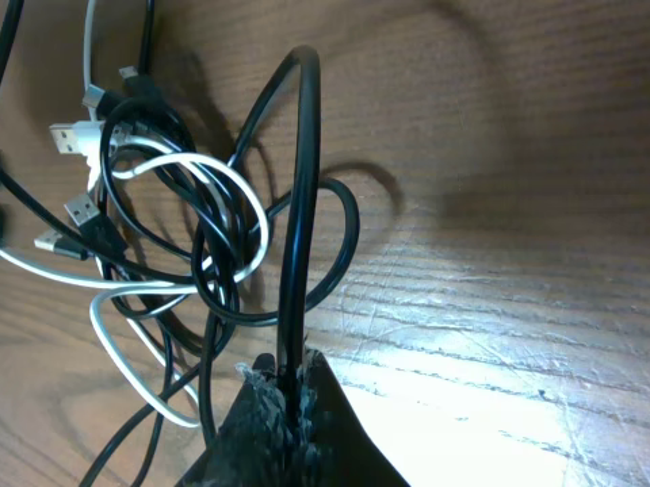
Does the spot at pixel x=115, y=309 appear deeper in the image than the spot at pixel x=505, y=33? Yes or no?
Answer: Yes.
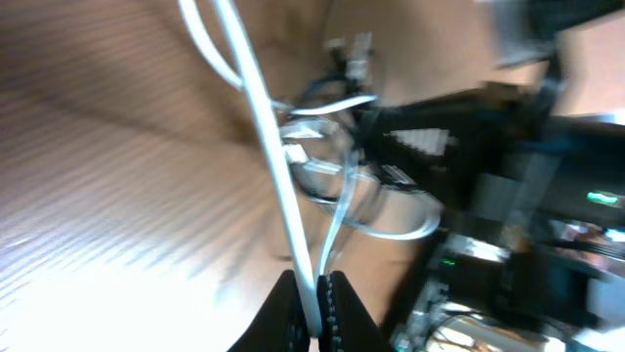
Does the spot at pixel x=19, y=181 appear deeper in the image than the spot at pixel x=214, y=103? Yes or no?
Answer: No.
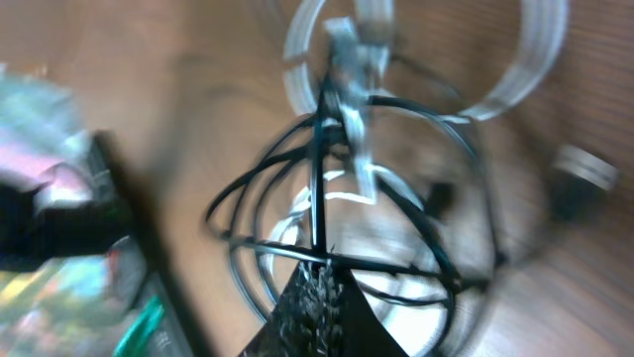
Does the spot at pixel x=424, y=14 appear deeper in the image than the spot at pixel x=593, y=80? Yes or no?
Answer: Yes.
